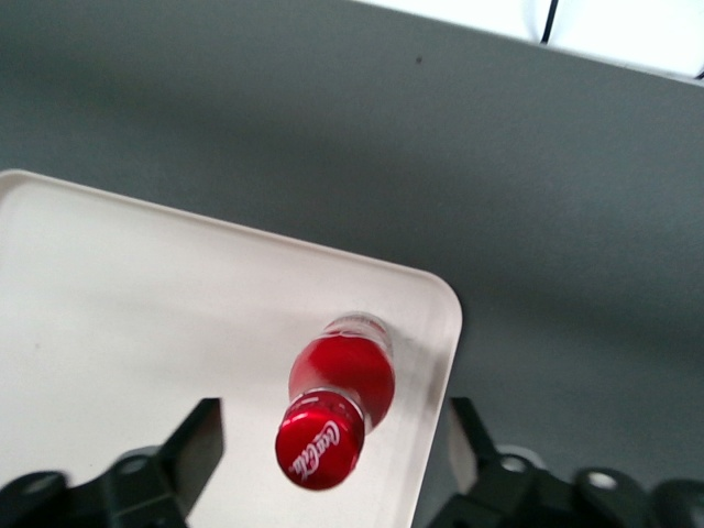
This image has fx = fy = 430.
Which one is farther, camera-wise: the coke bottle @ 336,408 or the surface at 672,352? surface at 672,352
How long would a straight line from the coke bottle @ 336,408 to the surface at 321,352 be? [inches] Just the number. 2.5
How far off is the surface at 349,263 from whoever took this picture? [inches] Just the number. 12.5
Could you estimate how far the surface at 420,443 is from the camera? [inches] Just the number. 12.3
